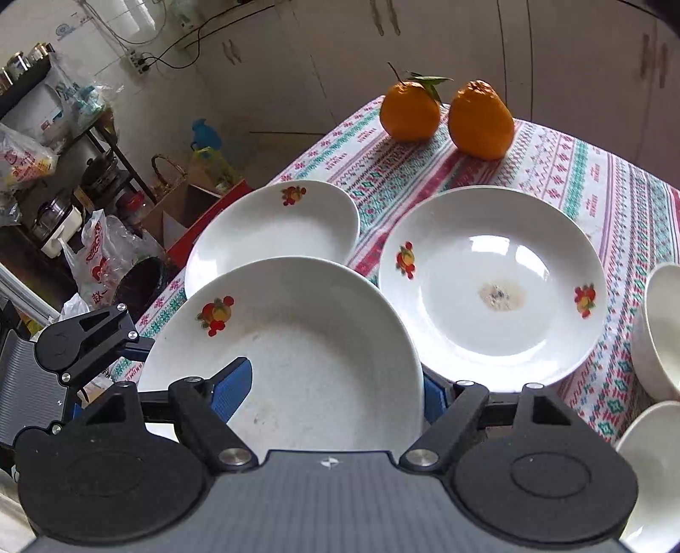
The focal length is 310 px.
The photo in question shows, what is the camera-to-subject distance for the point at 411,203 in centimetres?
30.8

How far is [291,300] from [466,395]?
11.2 centimetres

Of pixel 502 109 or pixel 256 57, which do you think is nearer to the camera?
pixel 502 109

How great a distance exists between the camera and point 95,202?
1161mm

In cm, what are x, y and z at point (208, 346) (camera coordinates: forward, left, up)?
(18.1, 7.3, -3.3)

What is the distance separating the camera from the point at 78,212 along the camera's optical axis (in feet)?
3.248

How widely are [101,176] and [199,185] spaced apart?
608 millimetres

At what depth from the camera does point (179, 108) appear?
141.6cm

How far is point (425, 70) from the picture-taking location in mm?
820

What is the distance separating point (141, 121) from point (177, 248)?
111.1 centimetres

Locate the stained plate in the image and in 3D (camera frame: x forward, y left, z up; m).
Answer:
(493,293), at (0.229, -0.131, -0.001)

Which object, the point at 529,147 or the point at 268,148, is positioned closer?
the point at 529,147

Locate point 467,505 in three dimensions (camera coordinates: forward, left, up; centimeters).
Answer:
(4.1, -2.4, -3.6)

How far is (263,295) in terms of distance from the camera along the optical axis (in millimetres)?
181

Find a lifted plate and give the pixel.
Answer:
(289, 348)

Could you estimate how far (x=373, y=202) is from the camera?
324mm

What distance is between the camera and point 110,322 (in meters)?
0.197

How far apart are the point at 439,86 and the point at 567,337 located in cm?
99.4

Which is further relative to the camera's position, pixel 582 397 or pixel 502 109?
pixel 502 109
